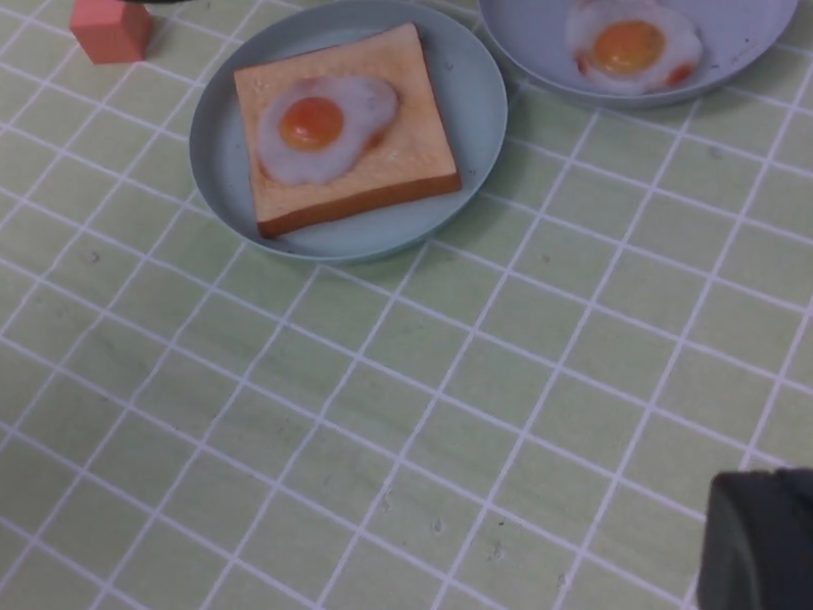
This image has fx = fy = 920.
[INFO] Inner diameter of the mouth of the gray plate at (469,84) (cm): 17
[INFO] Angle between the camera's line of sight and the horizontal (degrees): 61
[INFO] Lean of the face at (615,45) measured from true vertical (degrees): 81
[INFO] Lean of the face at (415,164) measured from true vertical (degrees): 89
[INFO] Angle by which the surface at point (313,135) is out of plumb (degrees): 78
